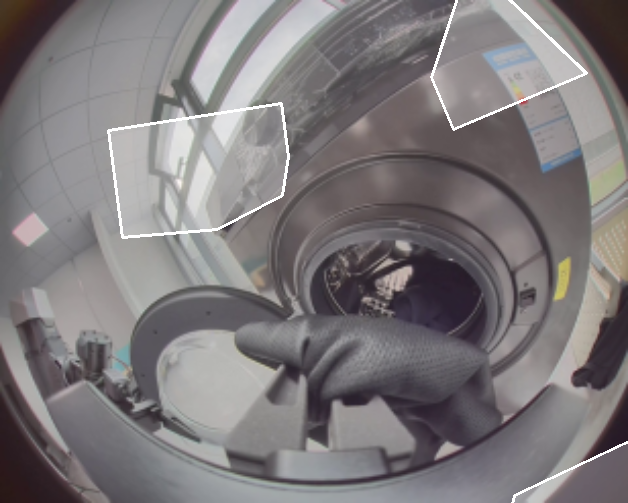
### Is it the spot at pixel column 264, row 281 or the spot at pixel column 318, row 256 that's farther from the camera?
spot at pixel column 264, row 281

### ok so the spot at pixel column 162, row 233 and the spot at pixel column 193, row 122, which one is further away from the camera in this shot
spot at pixel column 162, row 233

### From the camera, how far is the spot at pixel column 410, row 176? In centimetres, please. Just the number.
13.7

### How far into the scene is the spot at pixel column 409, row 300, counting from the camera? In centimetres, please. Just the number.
37.9

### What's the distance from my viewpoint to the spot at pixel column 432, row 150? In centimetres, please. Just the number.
11.1

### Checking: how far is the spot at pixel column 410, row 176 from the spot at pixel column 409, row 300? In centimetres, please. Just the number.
34.0

